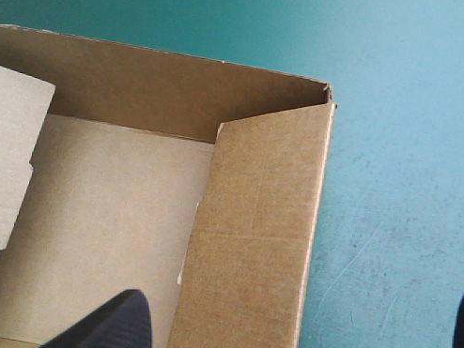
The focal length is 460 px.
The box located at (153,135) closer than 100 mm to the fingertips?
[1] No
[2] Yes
[1]
